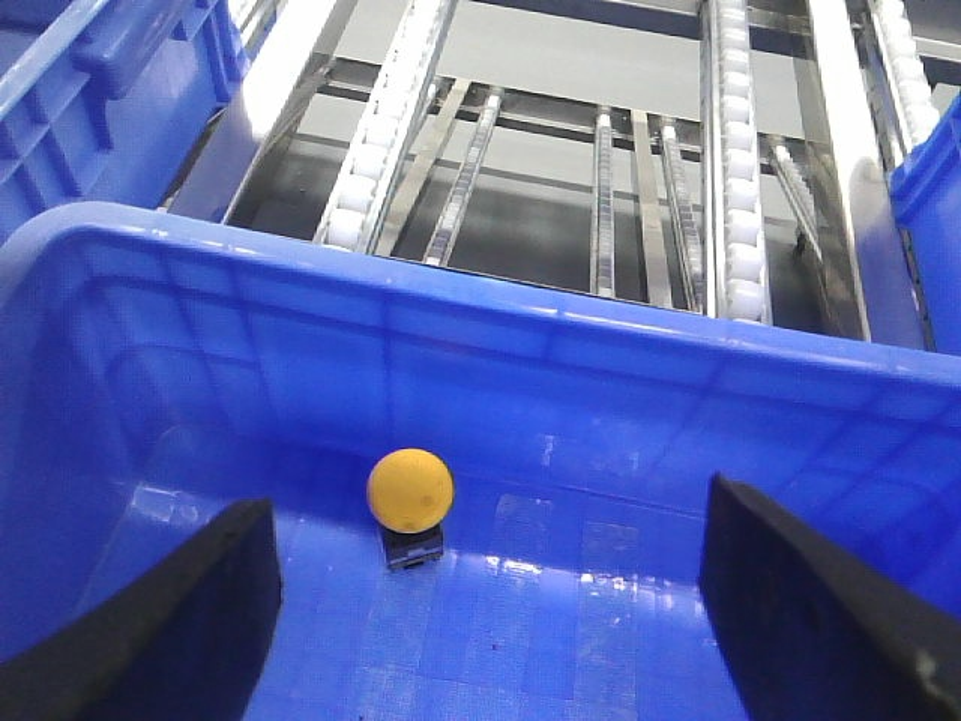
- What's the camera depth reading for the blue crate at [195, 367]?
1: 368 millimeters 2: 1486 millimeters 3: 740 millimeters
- 1
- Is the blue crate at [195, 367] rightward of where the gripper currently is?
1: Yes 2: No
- 2
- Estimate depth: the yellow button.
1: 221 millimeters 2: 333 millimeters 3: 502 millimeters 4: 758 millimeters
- 2
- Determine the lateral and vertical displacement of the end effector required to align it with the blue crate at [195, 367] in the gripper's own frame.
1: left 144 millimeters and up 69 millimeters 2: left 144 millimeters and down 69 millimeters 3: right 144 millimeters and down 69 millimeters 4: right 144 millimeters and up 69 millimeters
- 2
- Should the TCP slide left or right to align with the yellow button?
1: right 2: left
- 2
